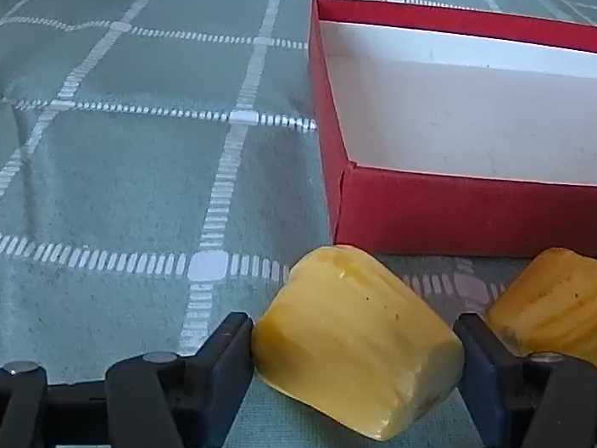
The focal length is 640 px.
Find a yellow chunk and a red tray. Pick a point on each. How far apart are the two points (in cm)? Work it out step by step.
Yellow chunk: pixel (357, 340), depth ≈ 12.7 cm
Red tray: pixel (573, 217), depth ≈ 21.5 cm
Offset in the image plane ≈ 7.9 cm
Depth offset = 21.5 - 12.7 = 8.8 cm
Straight-line distance = sqrt(offset in the image plane^2 + depth offset^2) = sqrt(7.9^2 + 8.8^2) = 11.8 cm
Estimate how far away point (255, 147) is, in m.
0.270
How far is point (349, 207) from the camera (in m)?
0.206
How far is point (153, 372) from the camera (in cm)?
9.5
